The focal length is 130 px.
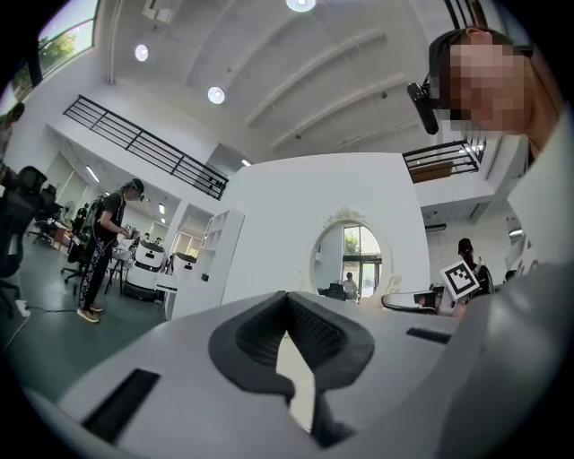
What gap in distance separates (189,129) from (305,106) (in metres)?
4.099

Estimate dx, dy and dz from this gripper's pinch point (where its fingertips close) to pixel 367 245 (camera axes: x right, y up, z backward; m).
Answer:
(0.495, -0.060, -0.651)

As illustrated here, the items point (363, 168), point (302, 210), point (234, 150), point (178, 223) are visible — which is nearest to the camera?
point (363, 168)

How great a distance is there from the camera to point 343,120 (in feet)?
13.420

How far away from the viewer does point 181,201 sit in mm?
3016

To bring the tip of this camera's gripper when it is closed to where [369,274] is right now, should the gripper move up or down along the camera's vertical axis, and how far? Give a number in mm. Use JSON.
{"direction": "down", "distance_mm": 223}

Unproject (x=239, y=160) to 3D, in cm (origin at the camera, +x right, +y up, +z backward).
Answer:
(-204.8, 287.0, -531.7)

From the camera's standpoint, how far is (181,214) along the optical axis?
117.45 inches

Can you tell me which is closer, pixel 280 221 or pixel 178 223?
pixel 280 221

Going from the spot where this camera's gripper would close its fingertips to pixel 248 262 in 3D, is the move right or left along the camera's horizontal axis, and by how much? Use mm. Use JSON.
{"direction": "left", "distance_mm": 440}

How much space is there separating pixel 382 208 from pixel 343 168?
0.559 meters

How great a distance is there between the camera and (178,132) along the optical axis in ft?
10.026

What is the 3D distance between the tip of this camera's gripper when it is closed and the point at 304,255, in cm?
91.0

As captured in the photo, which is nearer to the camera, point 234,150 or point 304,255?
point 304,255

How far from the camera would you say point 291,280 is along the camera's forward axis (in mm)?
1010

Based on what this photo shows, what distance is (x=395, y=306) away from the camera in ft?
0.634

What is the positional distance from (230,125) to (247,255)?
549.2 centimetres

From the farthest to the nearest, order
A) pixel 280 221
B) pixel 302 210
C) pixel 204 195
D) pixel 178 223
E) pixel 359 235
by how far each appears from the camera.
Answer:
1. pixel 204 195
2. pixel 178 223
3. pixel 280 221
4. pixel 302 210
5. pixel 359 235

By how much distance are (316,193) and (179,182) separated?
3759mm

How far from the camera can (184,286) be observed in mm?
1287

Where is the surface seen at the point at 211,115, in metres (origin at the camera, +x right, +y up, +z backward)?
(-2.791, 4.169, -3.756)

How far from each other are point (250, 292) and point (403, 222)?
4.632 ft

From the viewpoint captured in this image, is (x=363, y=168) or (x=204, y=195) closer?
(x=363, y=168)

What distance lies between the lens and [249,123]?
4.722 metres

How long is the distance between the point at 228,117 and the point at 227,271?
5.788 meters

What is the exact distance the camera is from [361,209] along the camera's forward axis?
861 millimetres

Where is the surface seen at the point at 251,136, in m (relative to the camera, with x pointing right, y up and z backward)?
(-1.511, 3.940, -5.125)
